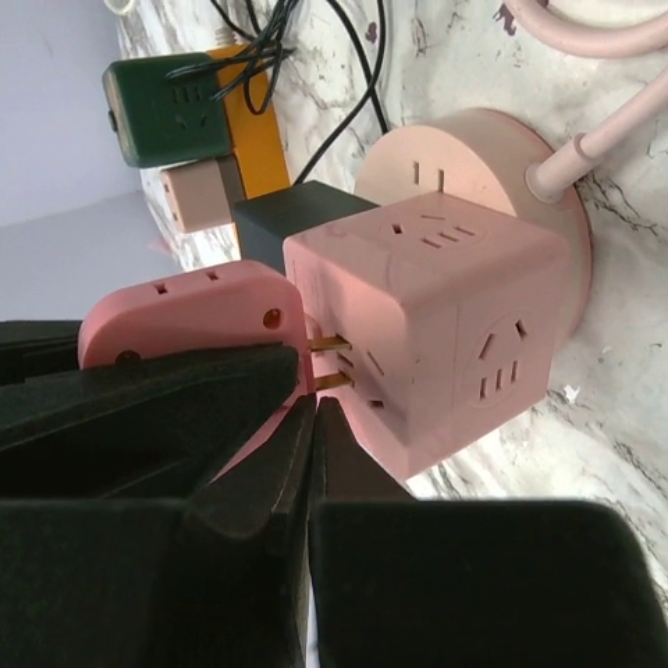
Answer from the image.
Input: The pink plug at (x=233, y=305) is the target. Which way does the plug block at (x=440, y=285) have to move in the image to reach it, right or left?
Output: left
Input: For grasp planning: is the width of the plug block at (x=440, y=285) more than 0.03 meters?
Output: yes
